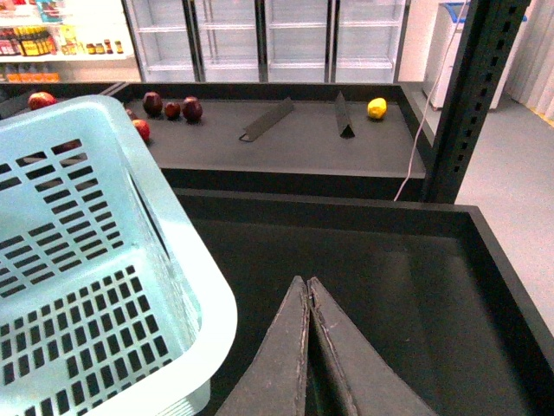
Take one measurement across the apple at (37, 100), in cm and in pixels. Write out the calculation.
Actual size: about 9.5 cm
Opposite edges: (28, 103), (52, 96)
Size in pixels = sqrt((52 - 28)^2 + (103 - 96)^2) = 25 px
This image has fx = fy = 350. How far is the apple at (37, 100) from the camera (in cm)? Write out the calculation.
Distance from the camera = focal length * actual size / size in pixels = 350 * 9.5 / 25 = 133.0 cm
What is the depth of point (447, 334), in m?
0.555
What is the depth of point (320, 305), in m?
0.083
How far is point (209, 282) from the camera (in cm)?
17.1
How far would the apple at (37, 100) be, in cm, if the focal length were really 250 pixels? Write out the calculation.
Distance from the camera = focal length * actual size / size in pixels = 250 * 9.5 / 25 = 95.0 cm
